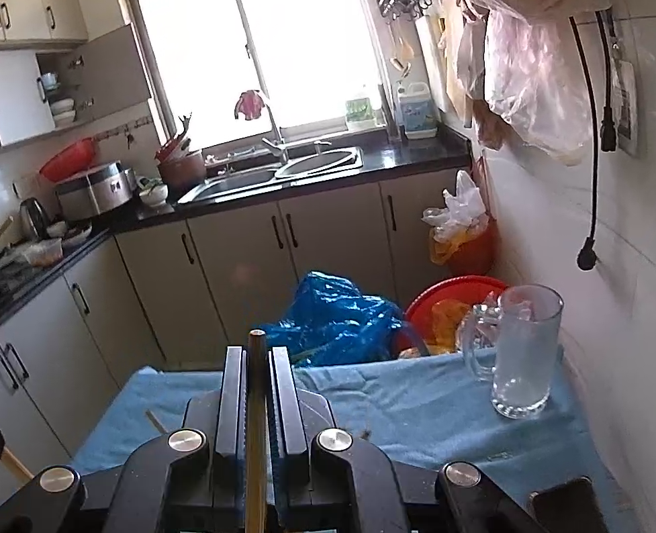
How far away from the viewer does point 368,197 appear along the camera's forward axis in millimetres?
1431

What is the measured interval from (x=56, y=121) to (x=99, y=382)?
1.272 metres

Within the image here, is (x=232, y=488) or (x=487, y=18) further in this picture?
(x=487, y=18)

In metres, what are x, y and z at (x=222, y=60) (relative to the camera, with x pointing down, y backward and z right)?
(-1.033, -1.825, -0.492)

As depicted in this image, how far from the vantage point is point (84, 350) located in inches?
50.66

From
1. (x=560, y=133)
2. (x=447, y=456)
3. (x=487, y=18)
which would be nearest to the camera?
(x=447, y=456)

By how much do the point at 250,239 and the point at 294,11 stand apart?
3.750ft

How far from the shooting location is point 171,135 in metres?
1.978

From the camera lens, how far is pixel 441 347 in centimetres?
91.4

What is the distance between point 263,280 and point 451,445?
122.4 centimetres

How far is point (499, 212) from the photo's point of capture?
113.2cm

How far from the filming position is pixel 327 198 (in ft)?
4.739

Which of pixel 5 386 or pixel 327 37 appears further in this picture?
pixel 327 37

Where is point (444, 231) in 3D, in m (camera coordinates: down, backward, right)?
(-0.103, -1.217, 0.355)

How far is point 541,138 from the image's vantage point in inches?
21.51

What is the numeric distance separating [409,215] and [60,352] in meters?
1.308

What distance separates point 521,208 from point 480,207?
0.674 ft

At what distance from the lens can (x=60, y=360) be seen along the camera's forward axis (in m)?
1.157

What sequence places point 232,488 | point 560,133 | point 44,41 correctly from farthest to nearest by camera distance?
point 44,41 > point 560,133 > point 232,488

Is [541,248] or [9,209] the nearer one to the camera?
[541,248]

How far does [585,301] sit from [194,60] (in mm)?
1974

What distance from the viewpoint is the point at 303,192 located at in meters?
1.438

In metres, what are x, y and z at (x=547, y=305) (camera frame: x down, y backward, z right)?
(0.046, -0.437, 0.262)
